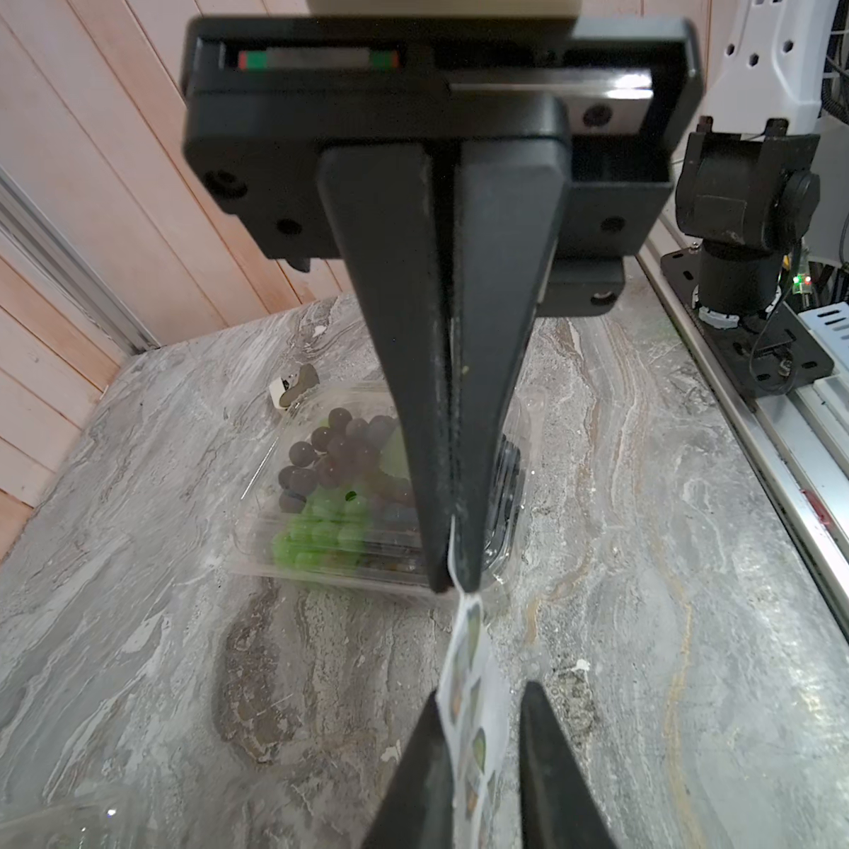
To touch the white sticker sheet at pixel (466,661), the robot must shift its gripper 4 millimeters to the left, 16 millimeters up and 4 millimeters back.
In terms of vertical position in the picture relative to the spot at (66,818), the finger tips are further up.
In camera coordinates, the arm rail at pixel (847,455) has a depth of 316 millimeters.
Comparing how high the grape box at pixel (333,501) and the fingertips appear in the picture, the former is higher.
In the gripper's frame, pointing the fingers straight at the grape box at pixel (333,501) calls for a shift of 104 millimeters to the left and 96 millimeters down.
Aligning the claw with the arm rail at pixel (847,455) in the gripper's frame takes 240 millimeters to the right and 67 millimeters down.
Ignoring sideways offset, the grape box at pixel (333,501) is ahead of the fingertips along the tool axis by 208 millimeters.
